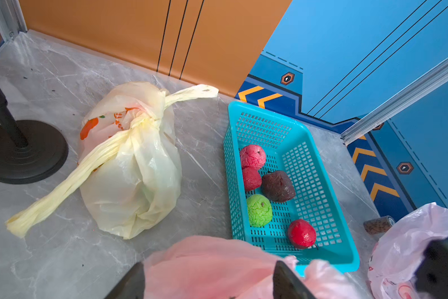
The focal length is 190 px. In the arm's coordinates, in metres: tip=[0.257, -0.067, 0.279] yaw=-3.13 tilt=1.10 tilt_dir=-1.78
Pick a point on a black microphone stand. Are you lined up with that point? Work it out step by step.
Black microphone stand: at (20, 152)
Where the gripper would land, going straight down: (143, 289)
Offset right in the picture ~ -0.229 m
Offset up in the picture ~ 0.175 m
Picture right, in the arm's axes = (cos(yaw), sin(yaw)) = (cos(-3.13), sin(-3.13)) = (-1.000, -0.012)
Picture up, in the arm's axes = (-sin(yaw), cos(yaw)) = (0.012, -1.000)
Move = offset right * picture right + offset up * picture up = -0.229 * (-1.000, -0.012) + 0.175 * (0.012, -1.000) = (0.231, -0.172) m
Goal = tip + move = (0.257, -0.067) + (0.231, -0.172) = (0.488, -0.239) m
Distance to move = sqrt(0.231**2 + (-0.172)**2) = 0.288 m
Lined up (within 0.02 m)? 0.288 >= 0.02, so no
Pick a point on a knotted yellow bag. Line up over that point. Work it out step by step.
Knotted yellow bag: at (133, 173)
Where the gripper would land, going straight down: (143, 289)
Offset right in the picture ~ -0.052 m
Offset up in the picture ~ 0.128 m
Picture right, in the arm's axes = (cos(yaw), sin(yaw)) = (cos(-3.13), sin(-3.13)) = (-1.000, -0.012)
Picture up, in the arm's axes = (-sin(yaw), cos(yaw)) = (0.012, -1.000)
Move = offset right * picture right + offset up * picture up = -0.052 * (-1.000, -0.012) + 0.128 * (0.012, -1.000) = (0.054, -0.127) m
Goal = tip + move = (0.257, -0.067) + (0.054, -0.127) = (0.311, -0.194) m
Distance to move = sqrt(0.054**2 + (-0.127)**2) = 0.138 m
Lined up to begin with (within 0.02 m)? 0.138 >= 0.02, so no
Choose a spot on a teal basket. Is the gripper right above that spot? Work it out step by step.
Teal basket: at (263, 113)
Where the gripper would land, going straight down: (143, 289)
Offset right in the picture ~ 0.215 m
Offset up in the picture ~ 0.359 m
Picture right, in the arm's axes = (cos(yaw), sin(yaw)) = (cos(-3.13), sin(-3.13)) = (-1.000, -0.012)
Picture up, in the arm's axes = (-sin(yaw), cos(yaw)) = (0.012, -1.000)
Move = offset right * picture right + offset up * picture up = 0.215 * (-1.000, -0.012) + 0.359 * (0.012, -1.000) = (-0.211, -0.362) m
Goal = tip + move = (0.257, -0.067) + (-0.211, -0.362) = (0.046, -0.429) m
Distance to move = sqrt((-0.211)**2 + (-0.362)**2) = 0.419 m
Lined up (within 0.02 m)? 0.419 >= 0.02, so no
